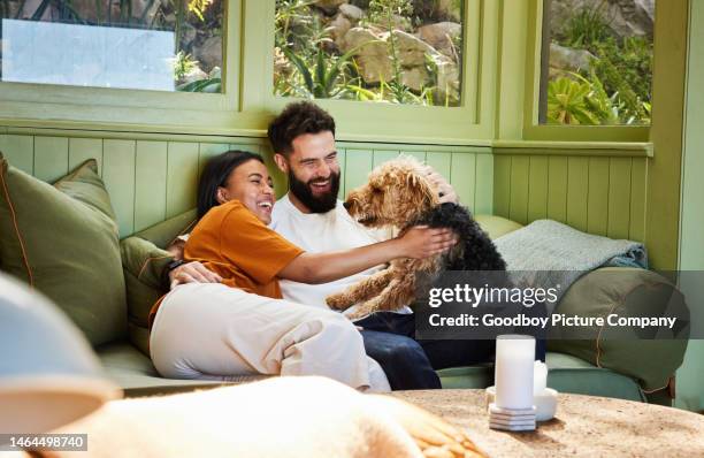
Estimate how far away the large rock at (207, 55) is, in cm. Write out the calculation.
Opposite edges: (209, 37), (209, 70)
Actual span ~ 11.9 cm
Span in the image = 70 - 37 = 33 px
Focal length ~ 960 px
Distance from the camera = focal length * actual span / span in the image = 960 * 11.9 / 33 = 346.2 cm
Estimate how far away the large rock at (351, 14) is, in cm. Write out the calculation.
Opposite edges: (340, 4), (361, 19)
Actual span ~ 9.6 cm
Span in the image = sqrt((361 - 340)**2 + (19 - 4)**2) = 26 px
Distance from the camera = focal length * actual span / span in the image = 960 * 9.6 / 26 = 354.5 cm
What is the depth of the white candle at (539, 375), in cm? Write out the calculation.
Opposite edges: (540, 360), (539, 394)
Actual span ~ 6.1 cm
Span in the image = sqrt((540 - 539)**2 + (394 - 360)**2) = 34 px
Distance from the camera = focal length * actual span / span in the image = 960 * 6.1 / 34 = 172.2 cm
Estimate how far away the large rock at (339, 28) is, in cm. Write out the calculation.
Opposite edges: (346, 17), (334, 42)
Actual span ~ 10.2 cm
Span in the image = sqrt((346 - 334)**2 + (42 - 17)**2) = 28 px
Distance from the camera = focal length * actual span / span in the image = 960 * 10.2 / 28 = 349.7 cm
